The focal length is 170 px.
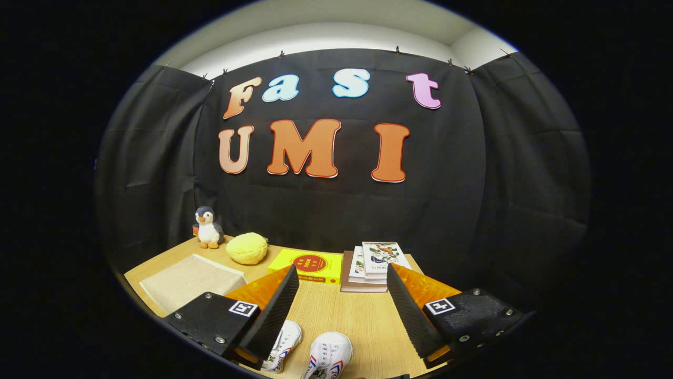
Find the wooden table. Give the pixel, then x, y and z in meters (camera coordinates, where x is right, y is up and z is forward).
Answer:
(342, 313), at (-0.002, -0.358, 0.356)

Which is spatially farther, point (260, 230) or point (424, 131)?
point (260, 230)

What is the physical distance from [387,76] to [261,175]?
93.2 cm

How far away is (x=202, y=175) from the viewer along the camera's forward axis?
877mm

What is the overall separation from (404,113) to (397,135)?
14.8 centimetres

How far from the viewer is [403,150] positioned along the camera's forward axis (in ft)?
2.504

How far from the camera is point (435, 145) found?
2.440 feet

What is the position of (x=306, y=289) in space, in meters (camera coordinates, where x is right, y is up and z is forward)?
(-0.114, -0.339, 0.460)

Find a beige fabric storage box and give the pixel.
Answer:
(189,279)

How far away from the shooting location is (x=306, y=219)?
84.3 centimetres

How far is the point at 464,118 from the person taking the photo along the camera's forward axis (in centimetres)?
68.8

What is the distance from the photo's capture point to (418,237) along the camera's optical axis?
31.92 inches

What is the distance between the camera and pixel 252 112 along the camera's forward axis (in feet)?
2.588

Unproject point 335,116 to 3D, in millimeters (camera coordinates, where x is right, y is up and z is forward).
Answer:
(-38, 446, 760)

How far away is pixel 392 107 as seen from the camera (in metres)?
0.732

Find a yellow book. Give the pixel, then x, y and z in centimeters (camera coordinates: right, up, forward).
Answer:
(307, 266), at (-12.2, -28.1, 54.8)

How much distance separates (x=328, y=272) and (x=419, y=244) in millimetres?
537

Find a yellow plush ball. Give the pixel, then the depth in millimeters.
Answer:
(247, 248), 554 millimeters

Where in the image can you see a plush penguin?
(208,227)

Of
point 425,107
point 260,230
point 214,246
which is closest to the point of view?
point 214,246

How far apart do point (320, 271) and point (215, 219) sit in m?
0.867
